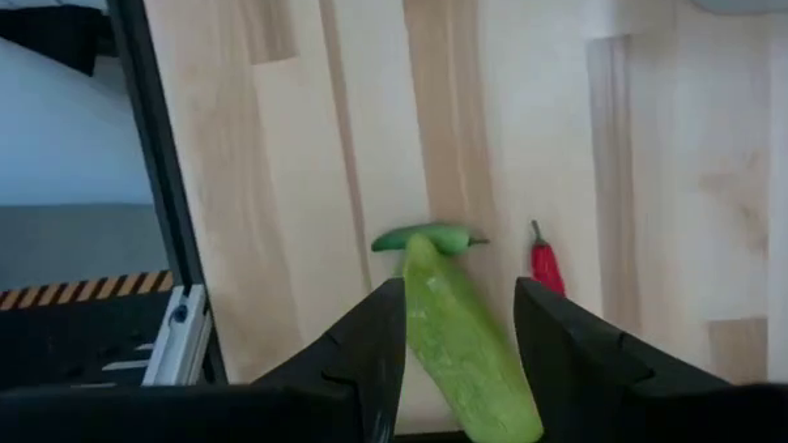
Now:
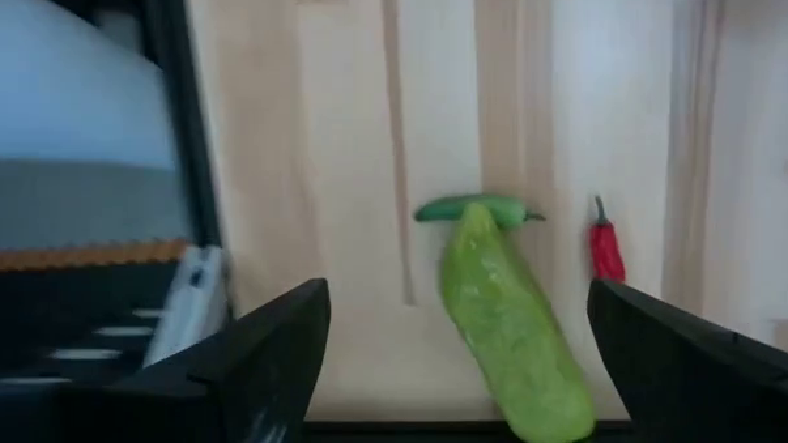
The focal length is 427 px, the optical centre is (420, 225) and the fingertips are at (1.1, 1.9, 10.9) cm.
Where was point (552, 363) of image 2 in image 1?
[497, 376]
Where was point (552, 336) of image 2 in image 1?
[496, 351]
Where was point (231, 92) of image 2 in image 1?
[202, 145]
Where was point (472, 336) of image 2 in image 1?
[424, 356]
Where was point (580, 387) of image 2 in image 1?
[526, 396]
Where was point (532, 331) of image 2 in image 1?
[477, 347]
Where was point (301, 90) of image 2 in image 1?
[263, 141]
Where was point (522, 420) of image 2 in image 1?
[476, 428]
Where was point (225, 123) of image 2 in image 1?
[198, 172]
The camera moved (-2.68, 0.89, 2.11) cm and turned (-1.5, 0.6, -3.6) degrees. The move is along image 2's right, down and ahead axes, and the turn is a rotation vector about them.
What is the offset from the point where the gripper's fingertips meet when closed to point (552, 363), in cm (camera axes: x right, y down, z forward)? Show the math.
Match in image 1: (497, 376)
Lens distortion: small
Corrected for the turn = (497, 376) rotated by (1.5, -0.6, 3.6) degrees = (483, 368)
Disparity in x = 483 - 552 = -69 px
Pixels from centre = 483 - 420 = 63 px
Depth = (focal length * move right - pixels from centre * move ahead) / disparity = (427 * (-2.68) - 63 * 2.11) / (-69) = (-1144.36 - 132.93) / (-69) = -1277.29 / (-69) = 18.5 cm
Right of the camera = (x - centre x) * depth / focal length = (552 - 420) * 18.5 / 427 = 5.7 cm
Down from the camera = (y - centre y) * depth / focal length = (363 - 225) * 18.5 / 427 = 6.0 cm
From the fingertips = (right, down, depth) - fingertips = (5.7, 6.0, 18.5) - (1.1, 1.9, 10.9) = (4.6, 4.1, 7.6) cm
If I closed now, would that point be between the fingertips? no
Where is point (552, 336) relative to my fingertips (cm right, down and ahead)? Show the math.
Match in image 1: (496, 351)
Lens distortion: small
Corrected for the turn = (496, 351) rotated by (1.5, -0.6, 3.6) degrees = (483, 343)
Disparity in x = 483 - 552 = -69 px
Pixels from centre = 483 - 420 = 63 px
Depth = (focal length * move right - pixels from centre * move ahead) / disparity = (427 * (-2.68) - 63 * 2.11) / (-69) = (-1144.36 - 132.93) / (-69) = -1277.29 / (-69) = 18.5 cm
Right of the camera = (x - centre x) * depth / focal length = (552 - 420) * 18.5 / 427 = 5.7 cm
Down from the camera = (y - centre y) * depth / focal length = (336 - 225) * 18.5 / 427 = 4.8 cm
From the fingertips = (right, down, depth) - fingertips = (5.7, 4.8, 18.5) - (1.1, 1.9, 10.9) = (4.6, 2.9, 7.6) cm
If I closed now, would that point be between the fingertips? no
